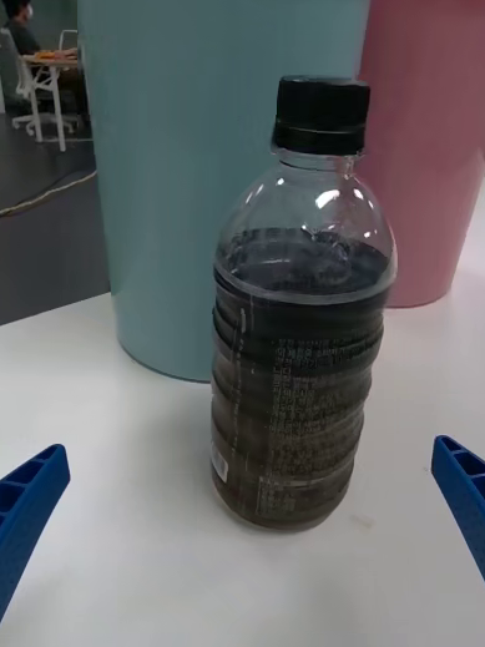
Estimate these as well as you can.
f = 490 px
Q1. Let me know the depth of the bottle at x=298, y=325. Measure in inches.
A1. 6.5 inches

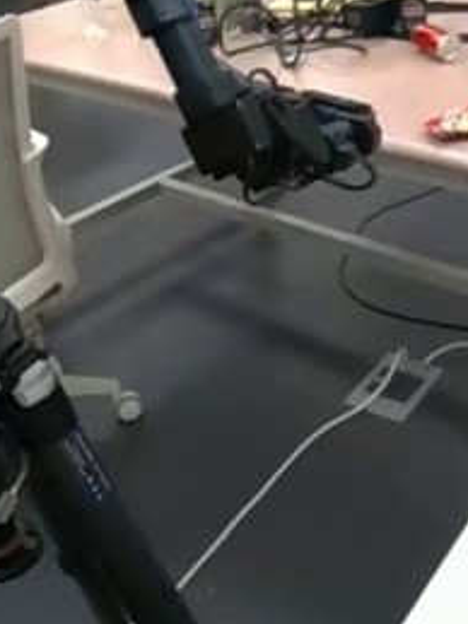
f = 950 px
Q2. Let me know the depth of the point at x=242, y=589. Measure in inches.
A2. 65.4 inches

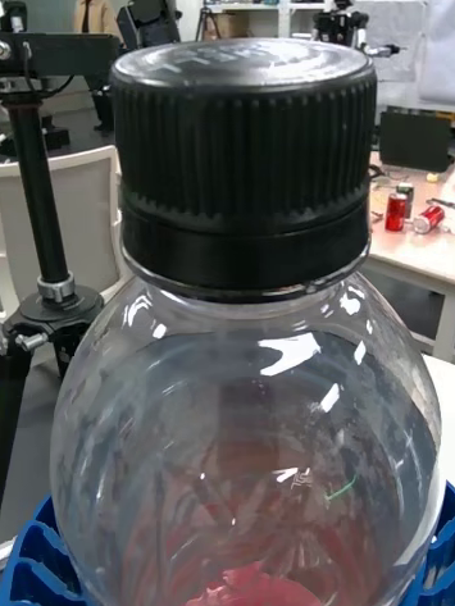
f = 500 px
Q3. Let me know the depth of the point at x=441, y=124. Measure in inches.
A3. 72.6 inches

